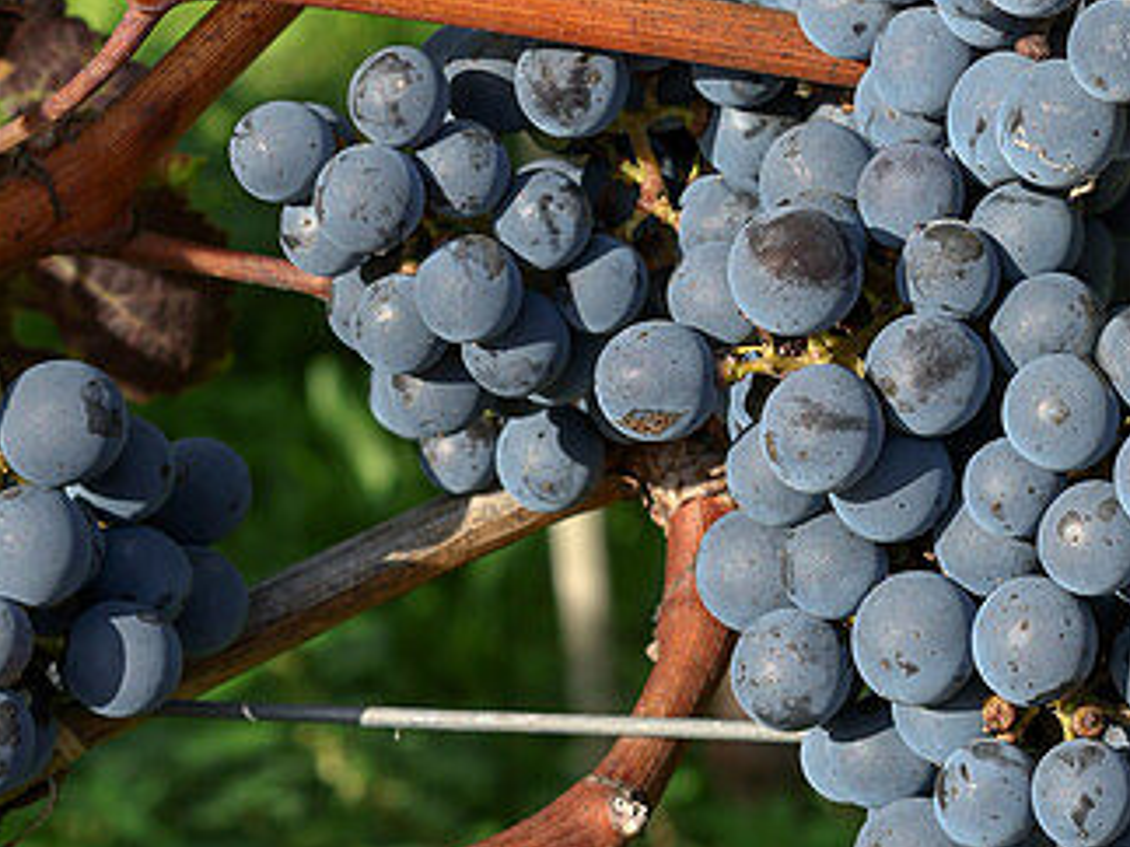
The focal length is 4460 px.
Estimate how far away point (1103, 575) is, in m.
0.474
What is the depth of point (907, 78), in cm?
48.2
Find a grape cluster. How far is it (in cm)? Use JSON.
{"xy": [495, 250], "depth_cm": 50.5}
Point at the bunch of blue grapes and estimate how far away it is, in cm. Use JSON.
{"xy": [1040, 439], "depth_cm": 47.4}
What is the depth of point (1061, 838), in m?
0.478
